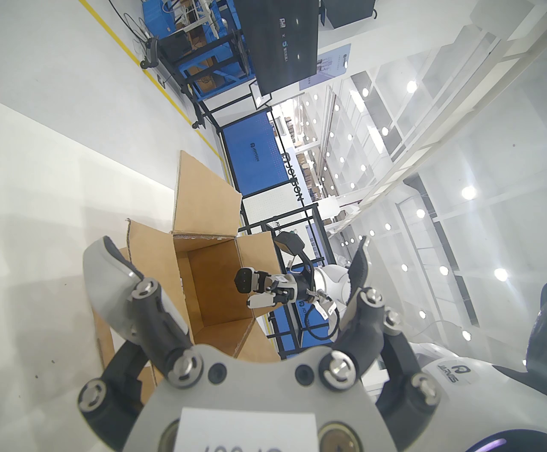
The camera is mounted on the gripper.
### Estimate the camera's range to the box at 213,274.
about 52.8 centimetres

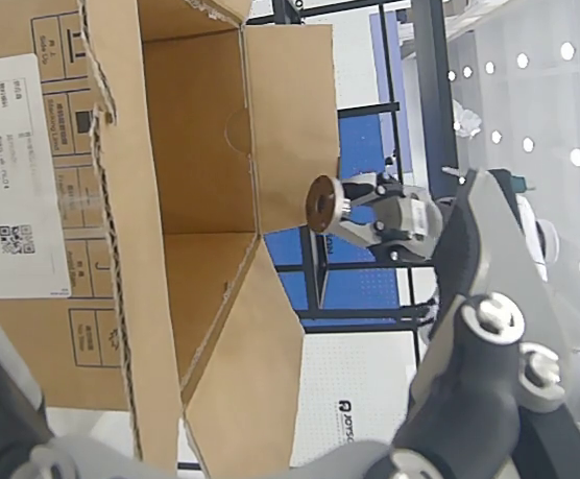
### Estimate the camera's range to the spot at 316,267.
about 131.7 centimetres

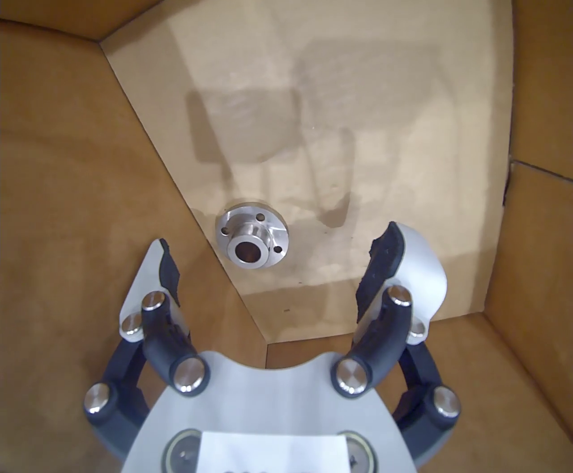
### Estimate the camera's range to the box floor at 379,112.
about 11.6 centimetres

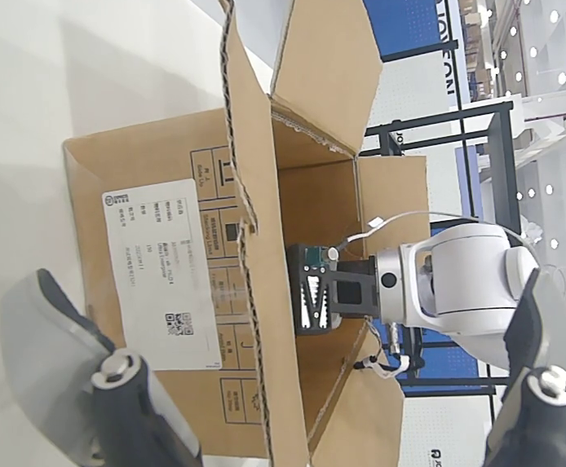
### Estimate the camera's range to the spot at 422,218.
about 47.2 centimetres

